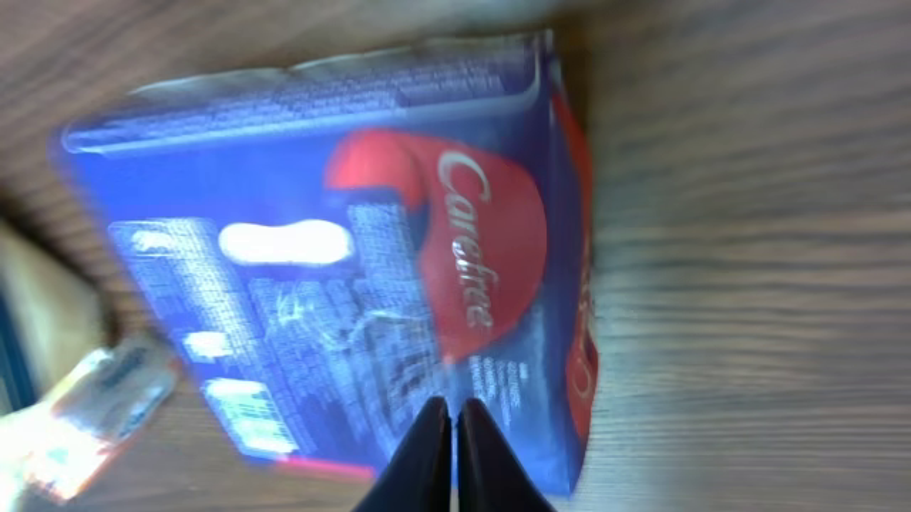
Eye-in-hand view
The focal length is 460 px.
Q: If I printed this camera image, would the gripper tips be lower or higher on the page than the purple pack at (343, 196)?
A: lower
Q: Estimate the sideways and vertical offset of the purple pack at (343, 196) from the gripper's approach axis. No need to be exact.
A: left 2 cm, then up 4 cm
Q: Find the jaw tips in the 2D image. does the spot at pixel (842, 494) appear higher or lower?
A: lower
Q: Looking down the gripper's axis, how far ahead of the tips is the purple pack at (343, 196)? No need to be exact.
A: 2 cm
